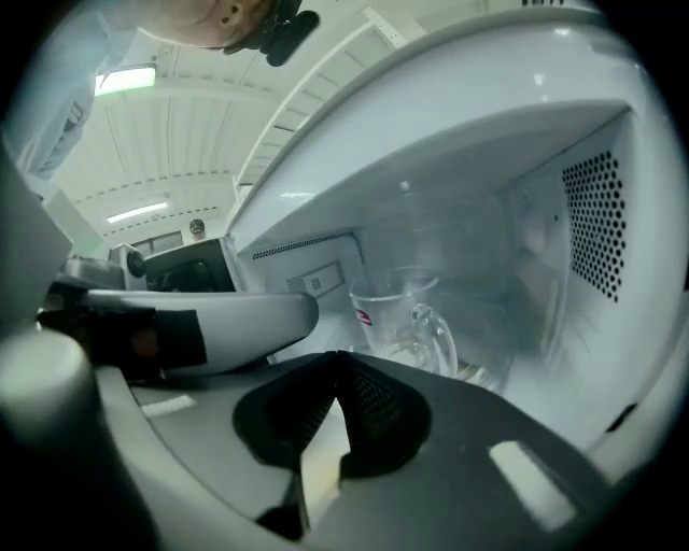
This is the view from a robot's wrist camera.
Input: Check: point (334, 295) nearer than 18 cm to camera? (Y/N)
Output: N
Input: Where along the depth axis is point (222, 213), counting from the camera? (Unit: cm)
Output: ~393.6 cm
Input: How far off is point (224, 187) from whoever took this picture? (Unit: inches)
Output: ~106.6 in
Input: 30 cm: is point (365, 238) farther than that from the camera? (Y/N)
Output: Y
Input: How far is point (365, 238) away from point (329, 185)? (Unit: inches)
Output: ~11.8 in
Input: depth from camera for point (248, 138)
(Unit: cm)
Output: ~183.5 cm
